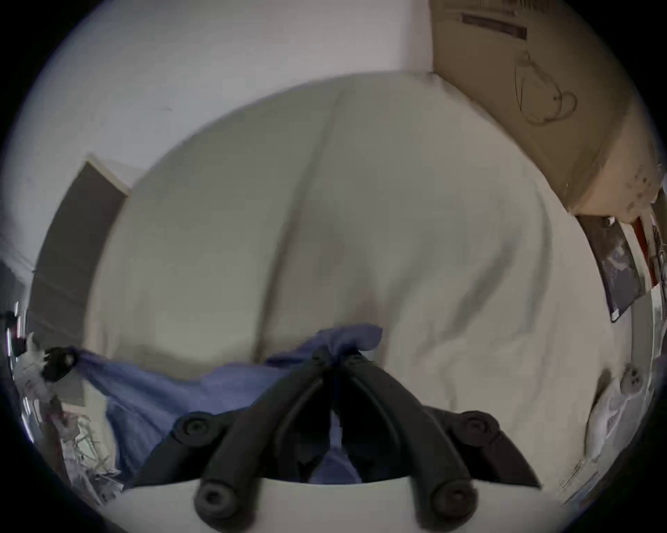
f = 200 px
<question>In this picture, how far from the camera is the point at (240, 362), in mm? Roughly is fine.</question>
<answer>156 mm.</answer>
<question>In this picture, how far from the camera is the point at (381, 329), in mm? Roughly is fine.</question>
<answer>140 mm.</answer>
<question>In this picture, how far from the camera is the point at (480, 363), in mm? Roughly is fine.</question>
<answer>110 mm.</answer>
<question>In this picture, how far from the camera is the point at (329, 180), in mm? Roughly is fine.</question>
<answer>212 mm.</answer>
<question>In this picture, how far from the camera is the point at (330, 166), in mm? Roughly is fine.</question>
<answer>222 mm.</answer>
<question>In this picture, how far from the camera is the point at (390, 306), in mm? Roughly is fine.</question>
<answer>146 mm.</answer>
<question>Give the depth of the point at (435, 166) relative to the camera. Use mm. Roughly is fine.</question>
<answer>187 mm.</answer>
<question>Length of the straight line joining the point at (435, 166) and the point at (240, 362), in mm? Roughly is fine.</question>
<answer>288 mm.</answer>
